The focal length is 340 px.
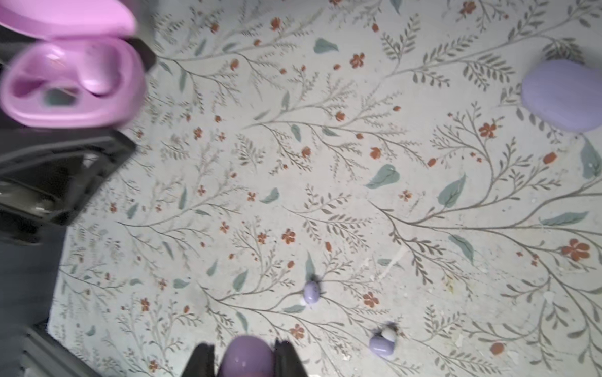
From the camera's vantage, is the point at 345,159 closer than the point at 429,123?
No

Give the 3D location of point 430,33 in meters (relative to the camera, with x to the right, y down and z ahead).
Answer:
(0.127, -0.146, 0.359)

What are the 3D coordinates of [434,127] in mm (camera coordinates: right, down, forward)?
(125, -56, 351)

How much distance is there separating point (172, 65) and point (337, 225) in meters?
0.35

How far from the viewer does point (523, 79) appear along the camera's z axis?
1.068 feet

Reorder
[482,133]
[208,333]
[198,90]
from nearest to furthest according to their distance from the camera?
[482,133]
[208,333]
[198,90]

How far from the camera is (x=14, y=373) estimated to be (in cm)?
59.5

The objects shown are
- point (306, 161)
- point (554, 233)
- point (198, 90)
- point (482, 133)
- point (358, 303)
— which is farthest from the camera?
point (198, 90)

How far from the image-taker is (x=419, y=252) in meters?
0.35

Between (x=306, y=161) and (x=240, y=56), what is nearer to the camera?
(x=306, y=161)

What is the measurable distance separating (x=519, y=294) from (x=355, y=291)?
133mm

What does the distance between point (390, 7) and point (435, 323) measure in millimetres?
298

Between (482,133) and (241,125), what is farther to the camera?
(241,125)

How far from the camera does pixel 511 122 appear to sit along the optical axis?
326 mm

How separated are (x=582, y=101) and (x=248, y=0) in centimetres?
37.9

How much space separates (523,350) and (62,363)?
2.162 feet

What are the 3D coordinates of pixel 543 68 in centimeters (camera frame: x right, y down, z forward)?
(18.7, -8.9, 29.7)

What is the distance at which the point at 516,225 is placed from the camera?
318mm

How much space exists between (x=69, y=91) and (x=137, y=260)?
44.0 cm

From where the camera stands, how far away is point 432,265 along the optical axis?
0.34 meters

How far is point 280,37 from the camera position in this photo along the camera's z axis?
1.423 ft

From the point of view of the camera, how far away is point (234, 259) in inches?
16.92

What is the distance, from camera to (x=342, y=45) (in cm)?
39.7
